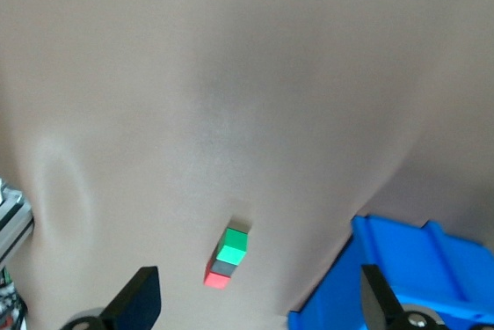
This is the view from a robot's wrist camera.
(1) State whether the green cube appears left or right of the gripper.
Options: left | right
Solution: left
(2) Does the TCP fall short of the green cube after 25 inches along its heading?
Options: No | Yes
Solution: No
